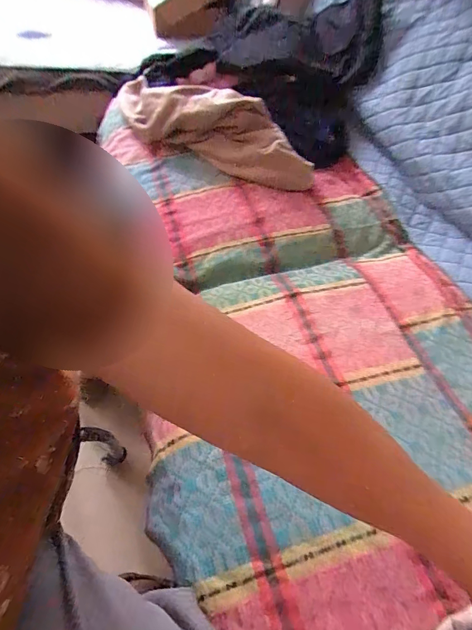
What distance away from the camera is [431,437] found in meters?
0.441

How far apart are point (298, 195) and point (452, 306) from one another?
1.203ft

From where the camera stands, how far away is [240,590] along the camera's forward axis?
1.158 ft

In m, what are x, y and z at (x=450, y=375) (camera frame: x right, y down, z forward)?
(0.306, 0.086, 0.496)

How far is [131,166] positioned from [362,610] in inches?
34.24

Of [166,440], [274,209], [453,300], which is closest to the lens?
[166,440]

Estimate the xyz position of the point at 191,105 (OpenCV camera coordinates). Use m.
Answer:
(-0.095, -0.449, 0.746)

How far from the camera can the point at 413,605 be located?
1.128 ft

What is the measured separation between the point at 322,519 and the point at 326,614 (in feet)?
0.263

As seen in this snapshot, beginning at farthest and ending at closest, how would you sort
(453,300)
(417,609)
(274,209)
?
1. (274,209)
2. (453,300)
3. (417,609)

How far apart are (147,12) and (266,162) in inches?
41.05

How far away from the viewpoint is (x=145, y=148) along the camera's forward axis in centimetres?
85.9

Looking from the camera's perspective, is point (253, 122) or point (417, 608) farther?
point (253, 122)

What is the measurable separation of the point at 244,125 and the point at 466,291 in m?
0.537

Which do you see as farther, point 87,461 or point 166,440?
point 87,461

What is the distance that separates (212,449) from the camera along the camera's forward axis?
0.436 meters

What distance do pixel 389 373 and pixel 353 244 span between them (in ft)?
0.956

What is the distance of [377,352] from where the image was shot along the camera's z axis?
51.5cm

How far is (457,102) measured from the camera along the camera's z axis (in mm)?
642

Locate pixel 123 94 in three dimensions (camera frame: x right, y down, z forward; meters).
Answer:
(-0.307, -0.599, 0.944)

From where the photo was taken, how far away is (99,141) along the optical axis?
970 millimetres

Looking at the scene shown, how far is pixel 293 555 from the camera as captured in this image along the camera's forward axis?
14.55 inches

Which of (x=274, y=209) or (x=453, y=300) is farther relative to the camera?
(x=274, y=209)
